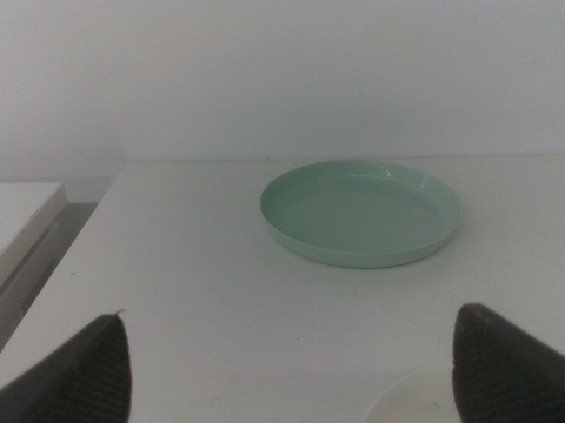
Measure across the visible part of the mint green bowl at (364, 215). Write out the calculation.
Actual size ~ 18.1 cm
Edges: (263, 214), (460, 214)
Size in pixels = 460 - 263 = 197 px
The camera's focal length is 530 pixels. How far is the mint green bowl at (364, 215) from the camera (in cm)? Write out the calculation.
Distance from the camera = focal length * actual size / size in pixels = 530 * 18.1 / 197 = 48.7 cm
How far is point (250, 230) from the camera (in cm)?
49.4
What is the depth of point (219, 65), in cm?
58.4
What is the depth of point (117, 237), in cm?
49.1
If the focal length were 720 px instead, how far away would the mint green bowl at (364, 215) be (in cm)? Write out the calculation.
Distance from the camera = focal length * actual size / size in pixels = 720 * 18.1 / 197 = 66.2 cm
